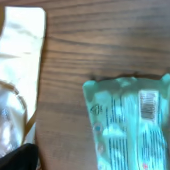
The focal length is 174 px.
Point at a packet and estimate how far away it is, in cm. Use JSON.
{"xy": [131, 130], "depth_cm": 15.4}
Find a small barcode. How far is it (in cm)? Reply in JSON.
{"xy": [147, 104], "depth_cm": 14.8}
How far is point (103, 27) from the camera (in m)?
0.160
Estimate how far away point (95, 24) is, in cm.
16.1
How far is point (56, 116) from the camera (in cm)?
19.4
